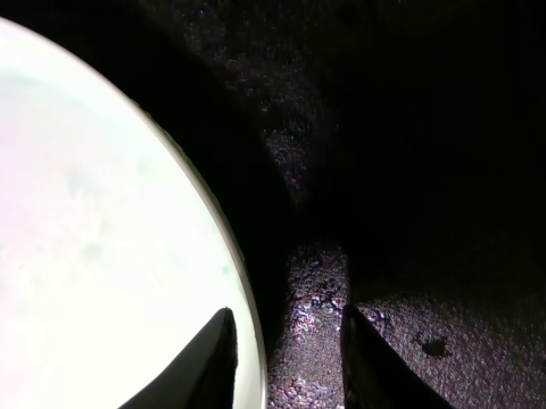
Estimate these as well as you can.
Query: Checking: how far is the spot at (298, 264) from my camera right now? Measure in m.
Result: Close to 0.104 m.
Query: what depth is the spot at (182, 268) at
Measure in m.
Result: The camera is 0.113 m from the spot at (182, 268).
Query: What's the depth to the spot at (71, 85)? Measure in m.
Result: The spot at (71, 85) sits about 0.109 m away.
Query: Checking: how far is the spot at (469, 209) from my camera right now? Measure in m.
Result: Somewhere near 0.090 m.
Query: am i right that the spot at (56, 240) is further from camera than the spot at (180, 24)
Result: yes
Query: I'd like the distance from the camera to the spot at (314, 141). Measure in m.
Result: Around 0.096 m.
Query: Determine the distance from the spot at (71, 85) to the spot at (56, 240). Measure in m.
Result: Somewhere around 0.051 m.
